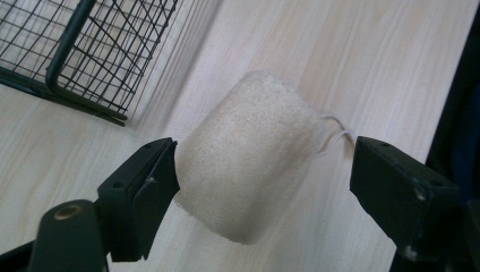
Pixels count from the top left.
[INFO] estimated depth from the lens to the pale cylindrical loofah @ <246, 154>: 112 mm
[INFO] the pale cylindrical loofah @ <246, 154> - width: 76 mm
